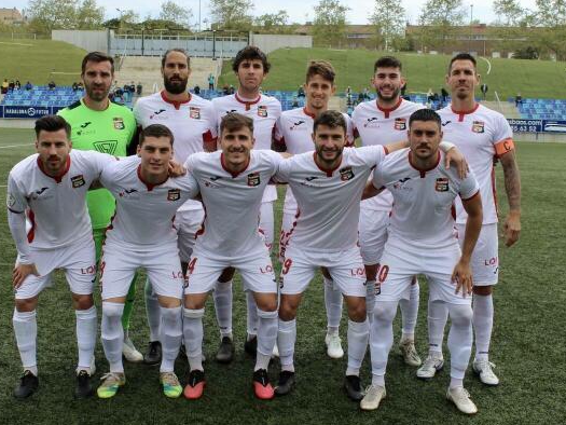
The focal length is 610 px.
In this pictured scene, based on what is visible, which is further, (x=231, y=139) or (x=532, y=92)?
(x=532, y=92)

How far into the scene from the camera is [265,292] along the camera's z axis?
4529mm

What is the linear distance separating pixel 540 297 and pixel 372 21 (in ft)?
253

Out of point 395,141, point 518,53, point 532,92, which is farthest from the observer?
point 518,53

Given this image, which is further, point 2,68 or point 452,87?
point 2,68

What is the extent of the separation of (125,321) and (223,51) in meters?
52.6

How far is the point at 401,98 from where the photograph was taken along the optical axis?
523 centimetres

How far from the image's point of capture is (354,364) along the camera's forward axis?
4.49 meters

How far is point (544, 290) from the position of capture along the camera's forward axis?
696 centimetres

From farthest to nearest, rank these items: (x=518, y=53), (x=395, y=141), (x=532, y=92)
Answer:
(x=518, y=53) → (x=532, y=92) → (x=395, y=141)

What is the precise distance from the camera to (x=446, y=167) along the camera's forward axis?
4106 millimetres

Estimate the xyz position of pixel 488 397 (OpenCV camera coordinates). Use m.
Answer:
(1.50, 1.35, 4.43)

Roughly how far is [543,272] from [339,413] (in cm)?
467

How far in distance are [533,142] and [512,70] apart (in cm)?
2729

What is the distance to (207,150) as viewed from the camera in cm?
538

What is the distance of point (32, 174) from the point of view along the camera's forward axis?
4.28 m

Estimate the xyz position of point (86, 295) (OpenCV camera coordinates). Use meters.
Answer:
(-1.45, 0.61, 4.46)

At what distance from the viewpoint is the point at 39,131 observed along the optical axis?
4.19 metres

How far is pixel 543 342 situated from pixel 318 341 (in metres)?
2.01

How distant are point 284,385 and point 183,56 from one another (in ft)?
9.15

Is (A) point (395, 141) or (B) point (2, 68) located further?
(B) point (2, 68)

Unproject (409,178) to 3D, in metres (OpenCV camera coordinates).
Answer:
(0.89, -0.24, 4.31)

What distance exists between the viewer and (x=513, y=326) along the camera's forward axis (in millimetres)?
5849
